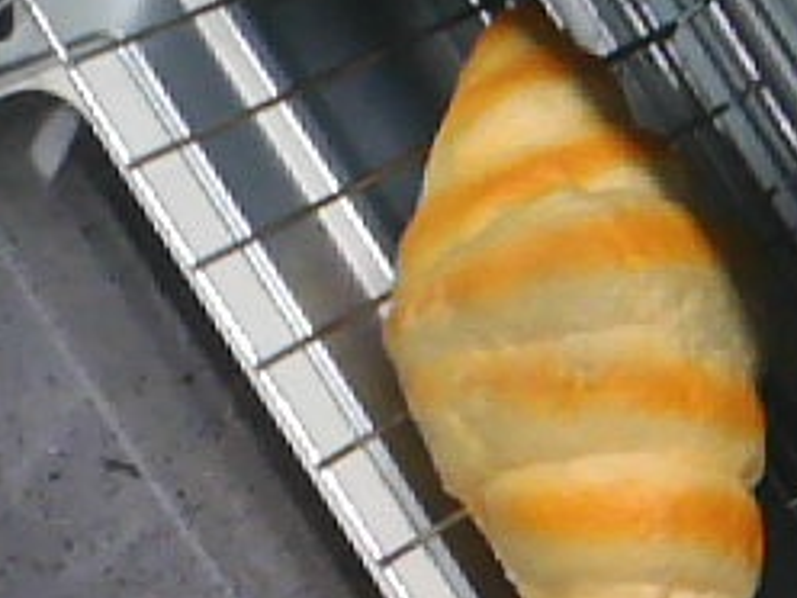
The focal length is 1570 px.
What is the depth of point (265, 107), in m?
0.319
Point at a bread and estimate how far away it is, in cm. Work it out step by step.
Position in the image: (573, 345)
Opposite edges: (444, 477), (739, 294)
Size in the image = √((739 − 444)² + (477 − 294)²) = 347 px
True size ≈ 6.6 cm
Distance from the camera = focal length × true size ÷ size in the image = 1570 × 6.6 ÷ 347 = 29.9 cm
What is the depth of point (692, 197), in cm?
30.4
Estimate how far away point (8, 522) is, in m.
0.345
